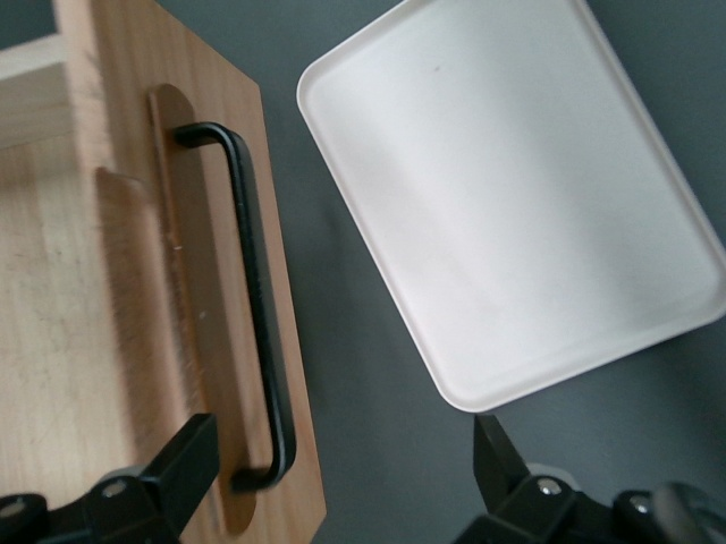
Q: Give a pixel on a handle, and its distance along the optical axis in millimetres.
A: (256, 294), 187 millimetres
